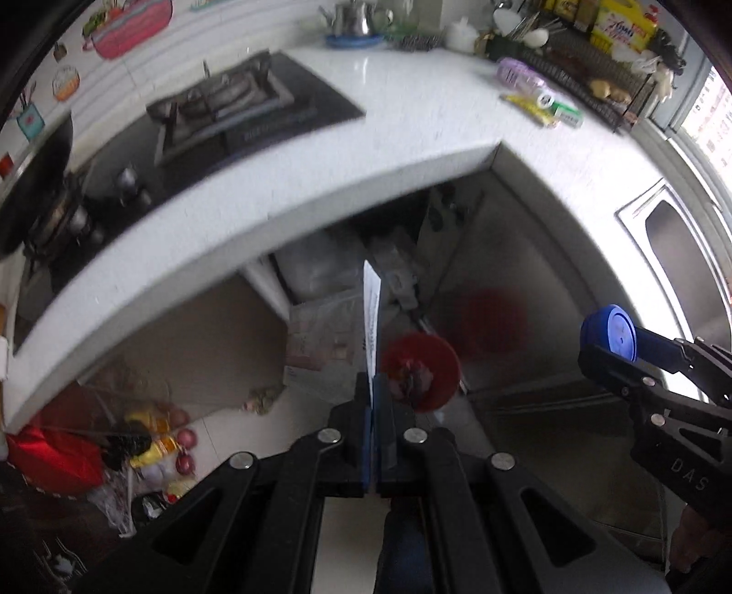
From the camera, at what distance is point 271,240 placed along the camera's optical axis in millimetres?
254

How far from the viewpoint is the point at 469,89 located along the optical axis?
32.7 cm

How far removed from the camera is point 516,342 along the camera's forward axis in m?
0.48

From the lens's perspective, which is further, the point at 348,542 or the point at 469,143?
the point at 348,542

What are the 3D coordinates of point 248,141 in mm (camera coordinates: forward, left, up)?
(259, 140, 189)

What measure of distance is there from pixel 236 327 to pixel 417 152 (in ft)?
1.20

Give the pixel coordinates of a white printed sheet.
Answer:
(371, 315)

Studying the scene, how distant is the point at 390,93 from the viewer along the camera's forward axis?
12.03 inches

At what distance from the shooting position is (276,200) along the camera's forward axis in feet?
0.76

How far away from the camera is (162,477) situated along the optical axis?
2.318 feet

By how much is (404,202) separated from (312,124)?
404 mm

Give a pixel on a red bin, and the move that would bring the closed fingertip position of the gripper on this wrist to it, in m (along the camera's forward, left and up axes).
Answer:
(421, 370), offset (0.778, -0.170, -0.179)

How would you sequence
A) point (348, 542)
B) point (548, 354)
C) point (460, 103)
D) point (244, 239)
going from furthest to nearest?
1. point (348, 542)
2. point (548, 354)
3. point (460, 103)
4. point (244, 239)

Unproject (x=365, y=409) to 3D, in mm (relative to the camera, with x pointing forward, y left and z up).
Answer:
(95, 2, -37)

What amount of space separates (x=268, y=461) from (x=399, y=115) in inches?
13.97

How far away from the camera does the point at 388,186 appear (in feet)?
0.88

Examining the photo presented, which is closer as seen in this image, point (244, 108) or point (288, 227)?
point (288, 227)

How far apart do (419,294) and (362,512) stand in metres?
0.76

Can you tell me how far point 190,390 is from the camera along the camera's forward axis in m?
0.55
